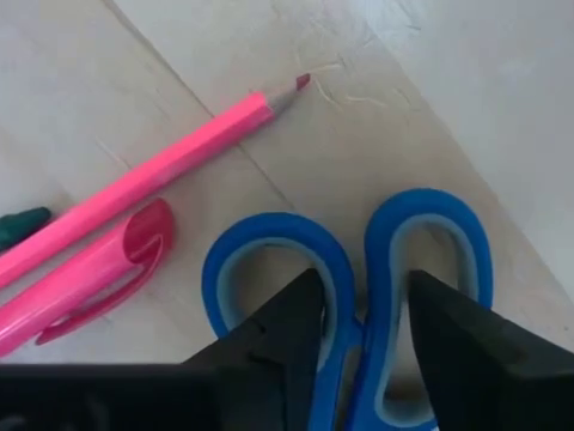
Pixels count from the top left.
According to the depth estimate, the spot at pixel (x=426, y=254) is 9.2 centimeters from the camera.
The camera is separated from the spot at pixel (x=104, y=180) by 9.1 centimeters.
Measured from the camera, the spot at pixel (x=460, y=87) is 8.2 centimeters away.
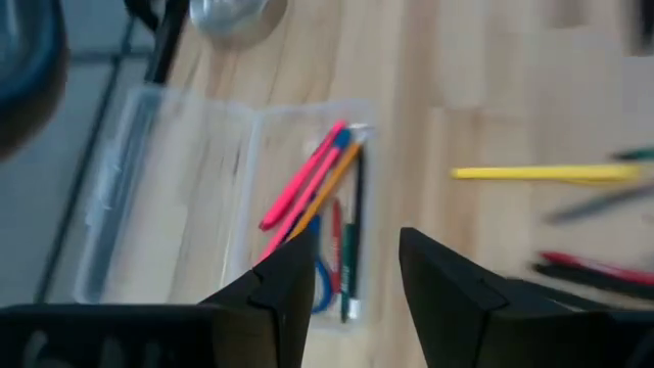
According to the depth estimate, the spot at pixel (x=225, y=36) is 42.1 centimeters from the camera.
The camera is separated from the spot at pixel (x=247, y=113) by 39.8 centimeters.
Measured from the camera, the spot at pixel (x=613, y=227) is 25.4 centimeters away.
